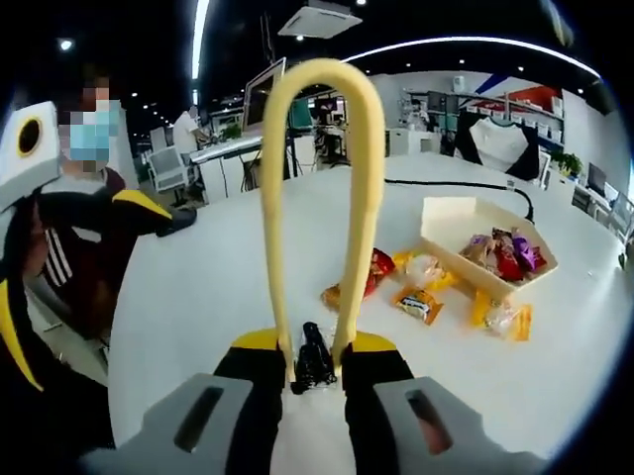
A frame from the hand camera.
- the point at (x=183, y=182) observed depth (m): 2.107
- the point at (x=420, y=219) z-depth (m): 0.285
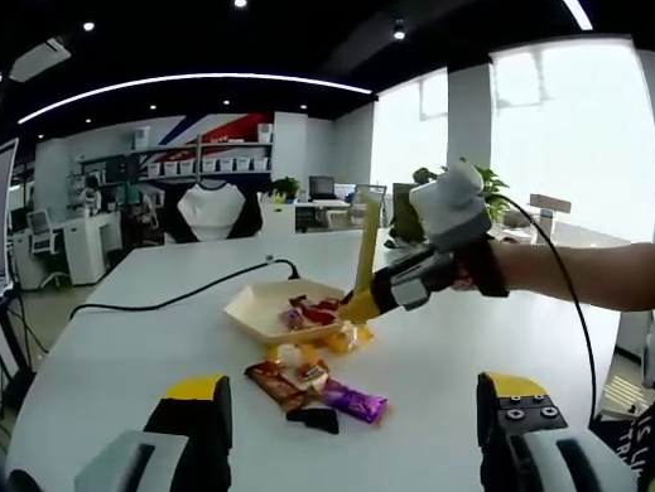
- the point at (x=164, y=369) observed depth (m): 0.276
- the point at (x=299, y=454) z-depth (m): 0.180
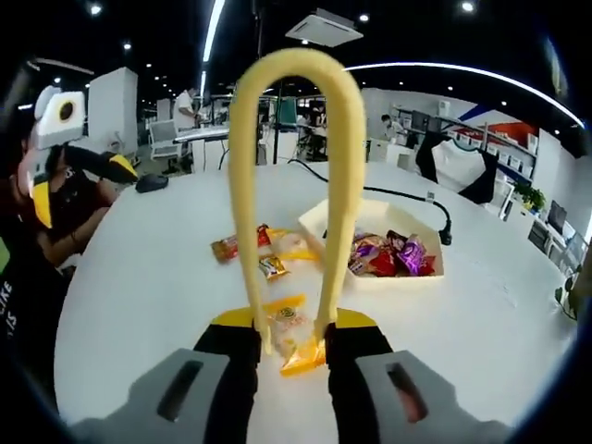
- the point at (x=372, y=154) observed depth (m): 3.052
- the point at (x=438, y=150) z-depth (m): 0.749
